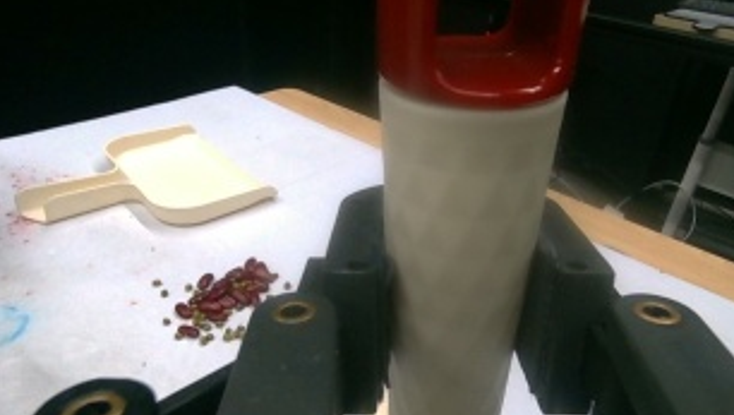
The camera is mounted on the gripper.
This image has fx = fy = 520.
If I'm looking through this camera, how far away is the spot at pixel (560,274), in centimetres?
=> 7.4 centimetres
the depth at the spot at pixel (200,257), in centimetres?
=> 41.1 centimetres
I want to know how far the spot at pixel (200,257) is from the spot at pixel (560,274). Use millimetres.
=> 372 millimetres
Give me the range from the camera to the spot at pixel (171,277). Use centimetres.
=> 39.0 centimetres
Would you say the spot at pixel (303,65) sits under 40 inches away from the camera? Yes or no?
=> no
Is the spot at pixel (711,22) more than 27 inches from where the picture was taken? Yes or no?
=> yes
